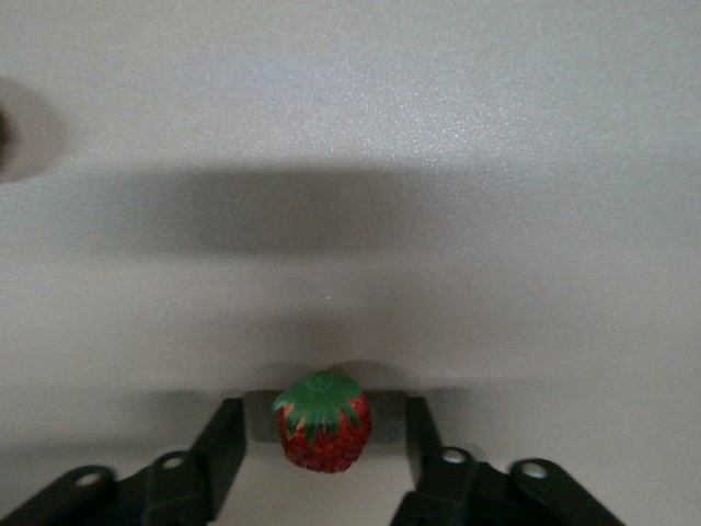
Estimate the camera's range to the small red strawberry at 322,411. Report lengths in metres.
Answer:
Approx. 0.14 metres.
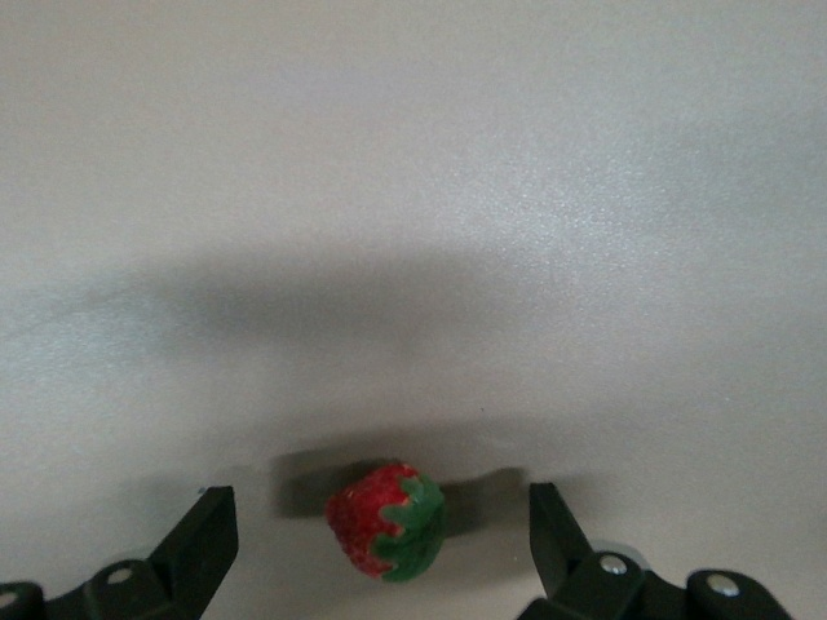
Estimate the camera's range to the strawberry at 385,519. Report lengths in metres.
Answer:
Approx. 0.14 metres.
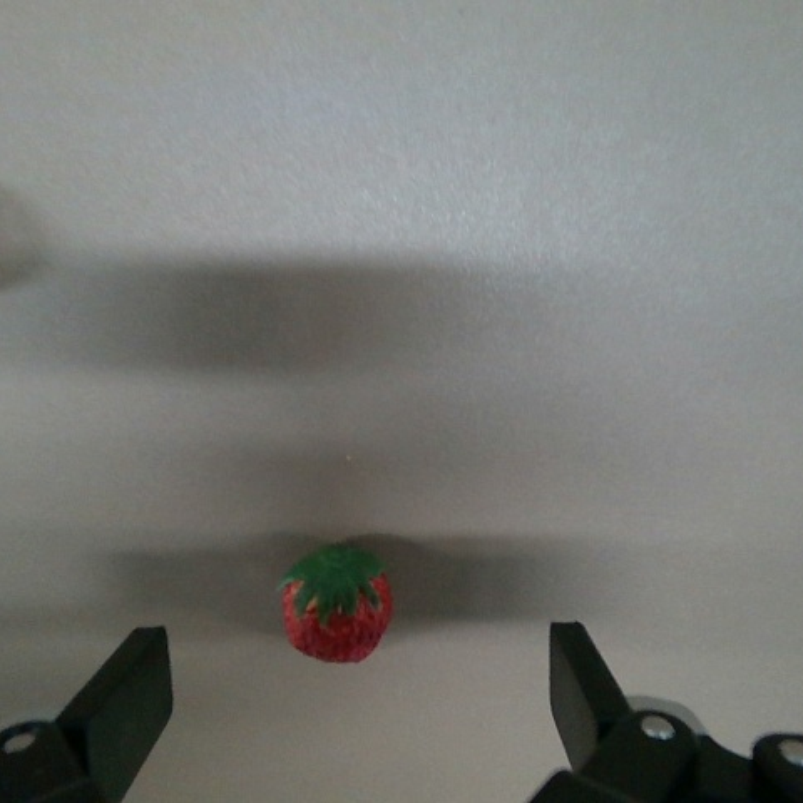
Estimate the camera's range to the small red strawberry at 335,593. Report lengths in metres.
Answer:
Approx. 0.18 metres.
